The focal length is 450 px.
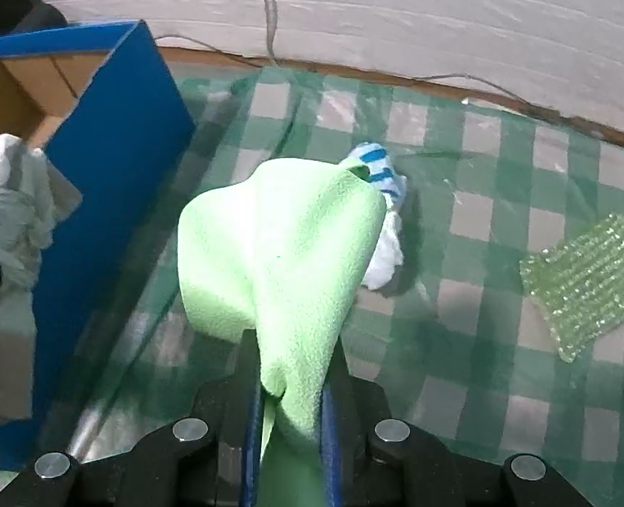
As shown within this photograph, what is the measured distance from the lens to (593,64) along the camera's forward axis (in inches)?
25.26

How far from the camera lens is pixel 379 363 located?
26.9 centimetres

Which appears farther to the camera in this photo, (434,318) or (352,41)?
(352,41)

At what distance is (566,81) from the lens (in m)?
0.699

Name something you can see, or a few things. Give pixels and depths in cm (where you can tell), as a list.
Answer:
- light green cloth (277, 249): 11.2 cm
- cable (268, 12)

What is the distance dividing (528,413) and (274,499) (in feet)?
0.682

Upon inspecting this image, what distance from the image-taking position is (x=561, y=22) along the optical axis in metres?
0.602

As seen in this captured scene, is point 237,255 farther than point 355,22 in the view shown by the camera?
No

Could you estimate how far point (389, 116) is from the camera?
33.8 cm

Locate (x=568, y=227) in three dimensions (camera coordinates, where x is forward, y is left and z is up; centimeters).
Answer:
(29.6, -19.2, 1.7)

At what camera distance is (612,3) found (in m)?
0.523

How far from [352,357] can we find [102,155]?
202 millimetres

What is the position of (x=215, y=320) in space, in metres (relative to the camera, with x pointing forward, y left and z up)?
(0.125, 0.027, -0.019)

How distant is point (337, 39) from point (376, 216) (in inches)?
32.20

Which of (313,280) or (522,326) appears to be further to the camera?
(522,326)

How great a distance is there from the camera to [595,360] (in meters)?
0.255

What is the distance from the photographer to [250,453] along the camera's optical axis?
0.075 m

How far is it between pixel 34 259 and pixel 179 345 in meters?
0.130
